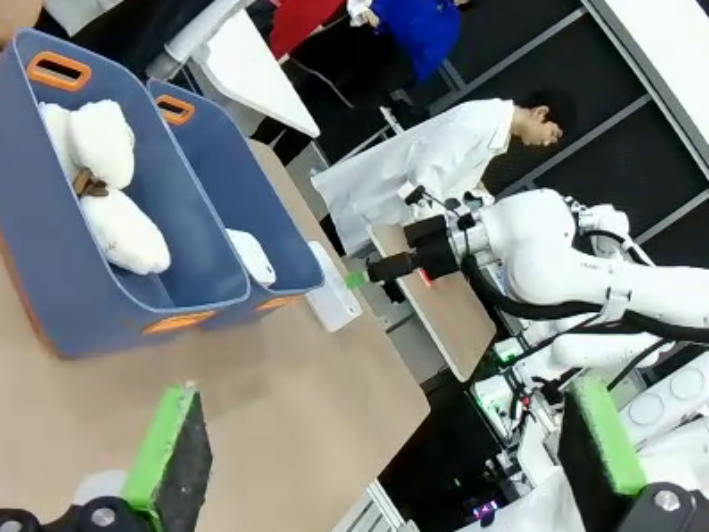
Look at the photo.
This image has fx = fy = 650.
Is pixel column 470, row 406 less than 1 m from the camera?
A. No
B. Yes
A
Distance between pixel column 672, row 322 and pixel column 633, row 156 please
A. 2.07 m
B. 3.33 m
B
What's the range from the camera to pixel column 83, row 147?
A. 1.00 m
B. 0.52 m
B
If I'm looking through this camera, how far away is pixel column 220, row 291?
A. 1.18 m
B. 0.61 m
B
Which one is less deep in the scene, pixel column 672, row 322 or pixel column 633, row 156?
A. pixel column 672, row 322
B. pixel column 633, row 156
A
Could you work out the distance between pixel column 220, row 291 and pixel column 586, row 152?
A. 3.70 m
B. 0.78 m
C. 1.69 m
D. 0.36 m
A
